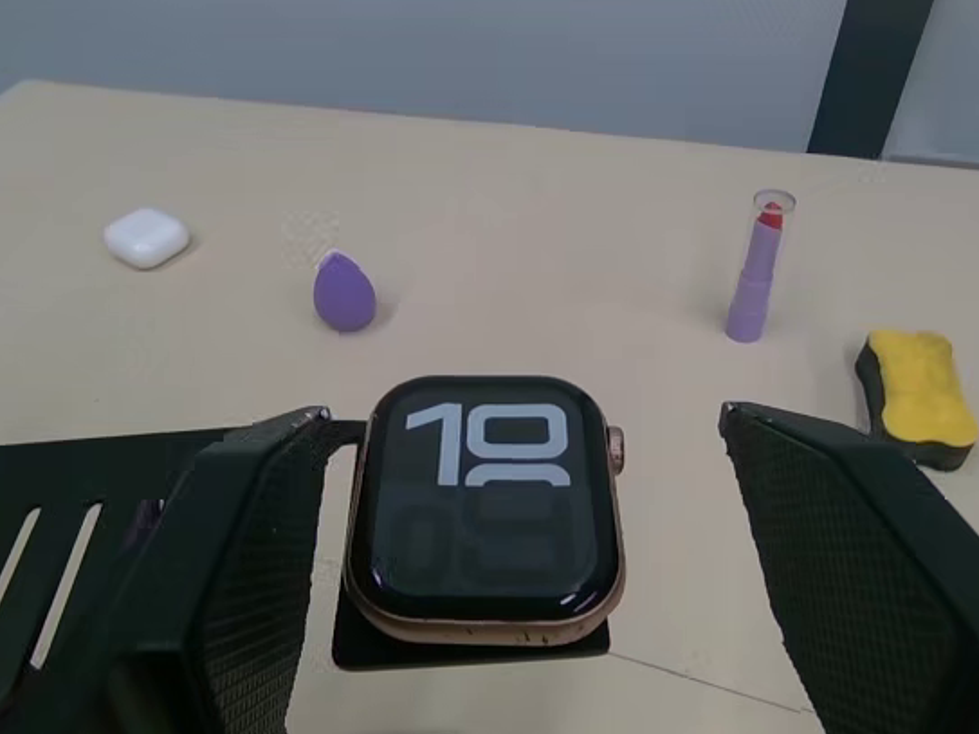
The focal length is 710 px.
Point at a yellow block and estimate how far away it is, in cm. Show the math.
Pixel: (916, 395)
Endpoints: (891, 330), (937, 469)
Size in pixels = √((937 - 891)² + (469 - 330)²) = 146 px
Real size ≈ 7.1 cm
Depth = focal length · real size / size in pixels = 710 · 7.1 / 146 = 34.5 cm
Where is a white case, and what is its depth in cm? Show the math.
Pixel: (146, 238)
Endpoints: (113, 255), (179, 222)
Size in pixels = √((179 - 113)² + (255 - 222)²) = 74 px
Real size ≈ 5.2 cm
Depth = focal length · real size / size in pixels = 710 · 5.2 / 74 = 49.9 cm
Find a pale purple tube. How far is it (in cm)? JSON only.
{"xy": [754, 267], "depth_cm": 35.4}
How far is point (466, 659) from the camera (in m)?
0.094
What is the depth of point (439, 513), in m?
0.093
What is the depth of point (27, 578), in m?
0.103
